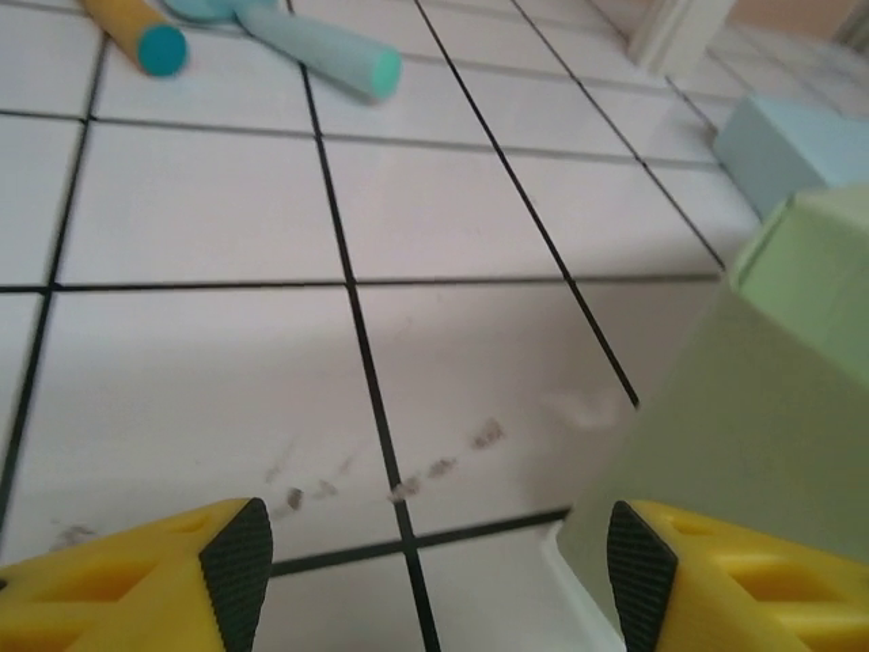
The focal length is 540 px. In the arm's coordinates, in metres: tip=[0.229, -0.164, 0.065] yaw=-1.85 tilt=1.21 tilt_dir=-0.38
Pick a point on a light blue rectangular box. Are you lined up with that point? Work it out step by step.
Light blue rectangular box: pixel (780, 148)
Where the gripper would land if it went straight down: (377, 612)
Error right in the image: about 0.214 m
Error up in the image: about 0.254 m
Image right, in the arm's axes = (cos(yaw), sin(yaw)) = (cos(-1.85), sin(-1.85)) = (-0.276, -0.961)
Image up, in the arm's axes = (-sin(yaw), cos(yaw)) = (0.961, -0.276)
Move = error right * image right + error up * image up = 0.214 * (-0.276, -0.961) + 0.254 * (0.961, -0.276) = (0.185, -0.276) m
Goal = tip + move = (0.229, -0.164) + (0.185, -0.276) = (0.414, -0.440) m
Length of the move = sqrt(0.185^2 + (-0.276)^2) = 0.332 m
Lined up (within 0.02 m)? 0.332 >= 0.02, so no
